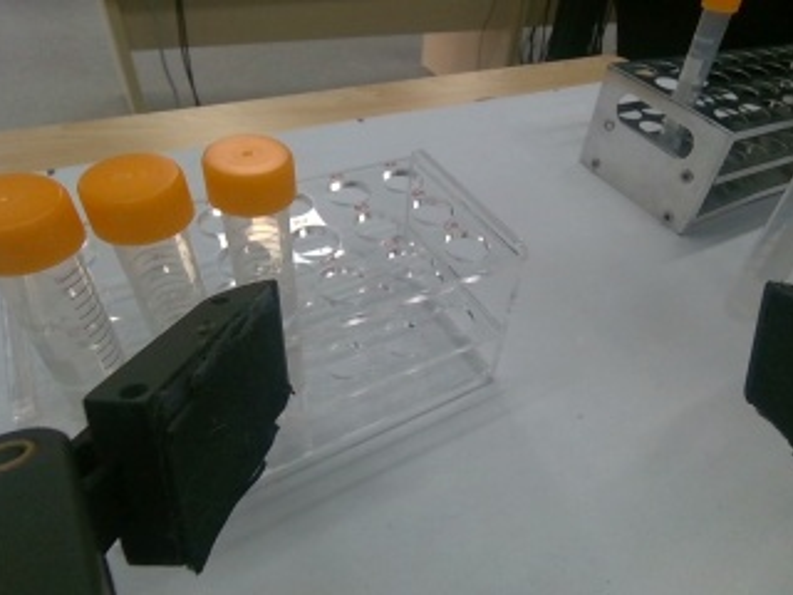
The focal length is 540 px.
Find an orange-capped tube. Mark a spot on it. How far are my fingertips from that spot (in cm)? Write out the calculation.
Where the fingertips would meet: pixel (508, 306), depth ~ 11.2 cm
Orange-capped tube: pixel (11, 219), depth ~ 10.1 cm
Forward = object depth - fingertip depth = 10.1 - 11.2 = -1.1 cm
Right of the fingertips ~ -9.5 cm
Down from the fingertips ~ -1.7 cm
Straight-line distance = sqrt(forward**2 + right**2 + down**2) = sqrt((-1.1)**2 + (-9.5)**2 + (-1.7)**2) = 9.7 cm
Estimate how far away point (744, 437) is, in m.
0.24
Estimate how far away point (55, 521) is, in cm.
4.9
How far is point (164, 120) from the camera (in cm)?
41.2
